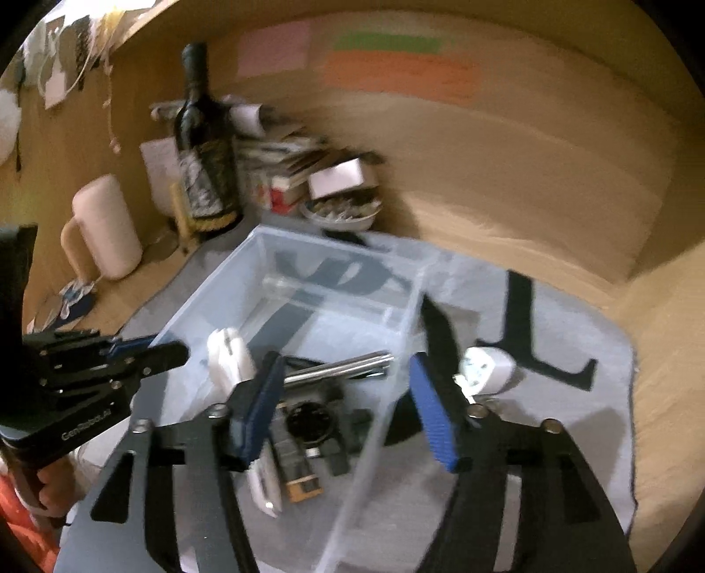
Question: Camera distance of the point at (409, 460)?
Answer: 17.1cm

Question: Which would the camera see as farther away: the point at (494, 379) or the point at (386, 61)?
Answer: the point at (386, 61)

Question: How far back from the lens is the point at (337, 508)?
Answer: 14.4cm

